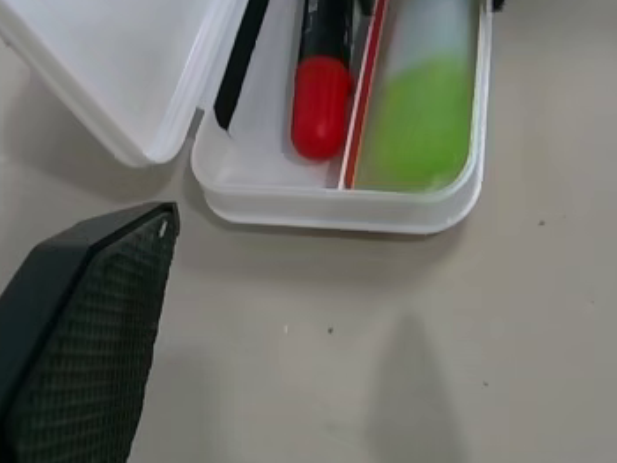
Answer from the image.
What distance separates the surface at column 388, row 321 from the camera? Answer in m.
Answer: About 0.186m.
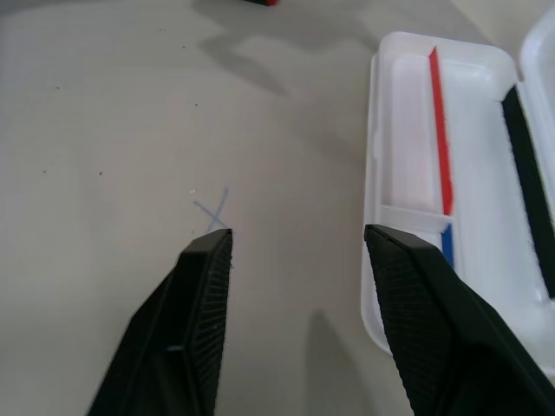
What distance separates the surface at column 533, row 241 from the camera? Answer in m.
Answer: About 0.171m.
